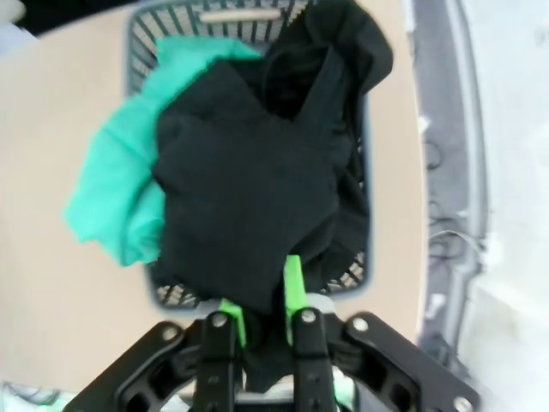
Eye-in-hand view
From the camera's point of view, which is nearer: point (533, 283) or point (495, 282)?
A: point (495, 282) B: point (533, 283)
B: point (533, 283)
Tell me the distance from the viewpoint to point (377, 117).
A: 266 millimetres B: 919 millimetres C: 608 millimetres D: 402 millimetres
D: 402 millimetres
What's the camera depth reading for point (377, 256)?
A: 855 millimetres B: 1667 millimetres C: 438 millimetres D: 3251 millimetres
C: 438 millimetres
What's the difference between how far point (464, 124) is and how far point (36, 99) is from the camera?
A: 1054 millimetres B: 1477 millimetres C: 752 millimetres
A: 1054 millimetres
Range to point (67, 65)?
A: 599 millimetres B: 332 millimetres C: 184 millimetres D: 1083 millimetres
B: 332 millimetres
